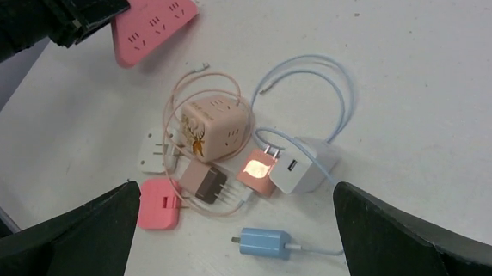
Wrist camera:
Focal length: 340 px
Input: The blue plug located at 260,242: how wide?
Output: Somewhere near 26 mm.
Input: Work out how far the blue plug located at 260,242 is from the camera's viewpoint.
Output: The depth is 330 mm.
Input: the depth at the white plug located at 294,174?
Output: Roughly 328 mm.
